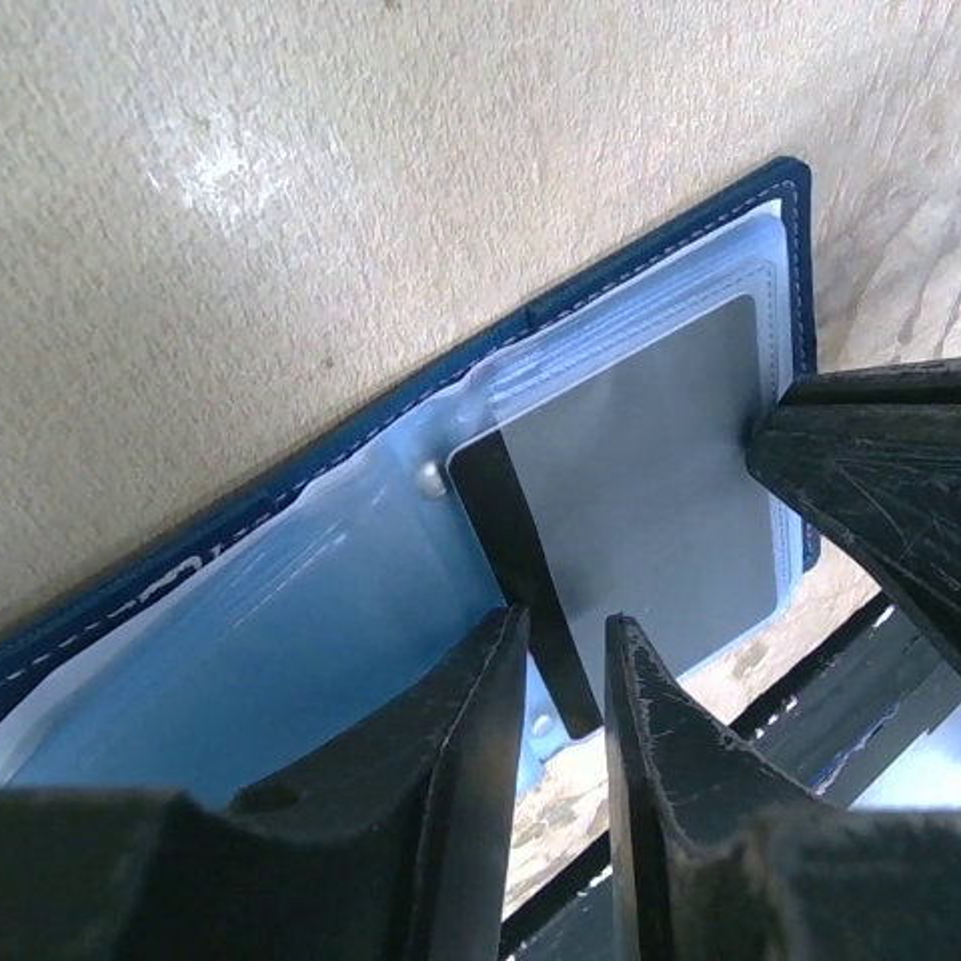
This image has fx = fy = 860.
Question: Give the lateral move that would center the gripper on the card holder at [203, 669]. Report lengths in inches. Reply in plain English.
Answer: Compared with the fingertips, the card holder sits off to the side by 1.9 inches left.

